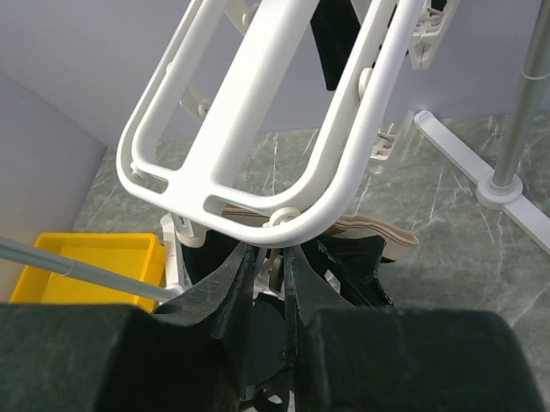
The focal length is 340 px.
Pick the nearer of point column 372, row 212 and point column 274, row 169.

point column 372, row 212

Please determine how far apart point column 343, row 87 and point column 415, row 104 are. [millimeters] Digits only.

534

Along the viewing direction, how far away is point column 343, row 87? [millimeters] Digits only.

122

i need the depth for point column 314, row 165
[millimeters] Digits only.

121

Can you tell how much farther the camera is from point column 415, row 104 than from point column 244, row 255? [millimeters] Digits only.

473

